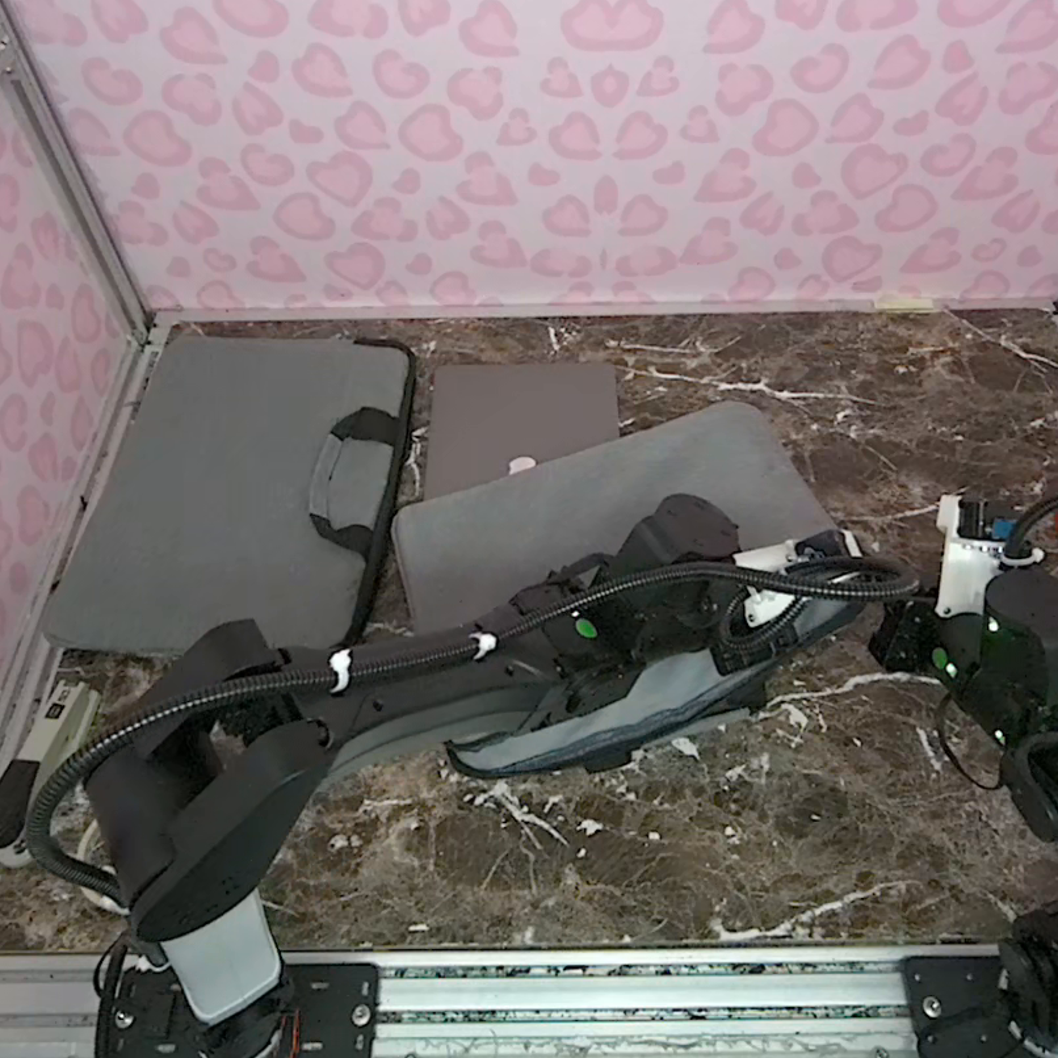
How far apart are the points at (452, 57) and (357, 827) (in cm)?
74.4
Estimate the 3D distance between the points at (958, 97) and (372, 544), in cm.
78.1
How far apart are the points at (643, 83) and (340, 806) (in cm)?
76.9
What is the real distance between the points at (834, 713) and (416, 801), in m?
0.39
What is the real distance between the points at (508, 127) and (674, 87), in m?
0.18
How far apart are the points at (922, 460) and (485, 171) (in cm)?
59.0
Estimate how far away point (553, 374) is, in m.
1.17
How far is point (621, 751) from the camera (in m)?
0.84
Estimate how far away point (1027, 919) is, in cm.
68.8
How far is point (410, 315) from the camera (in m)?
1.25
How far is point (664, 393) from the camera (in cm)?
115.4
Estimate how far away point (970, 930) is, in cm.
79.4
